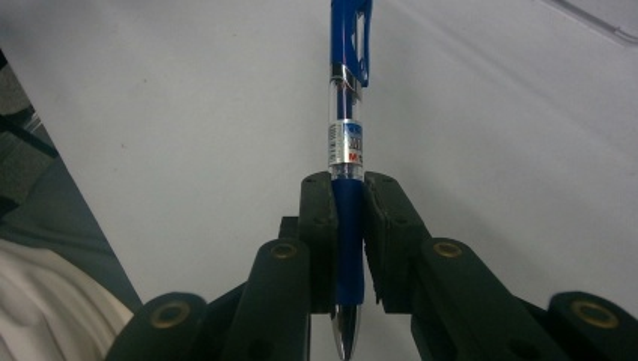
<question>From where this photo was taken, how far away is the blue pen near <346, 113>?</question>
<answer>The blue pen near <346, 113> sits about 98 mm away.</answer>
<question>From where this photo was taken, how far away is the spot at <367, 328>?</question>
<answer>The spot at <367, 328> sits about 139 mm away.</answer>
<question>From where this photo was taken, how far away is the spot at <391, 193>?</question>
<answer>The spot at <391, 193> sits about 89 mm away.</answer>
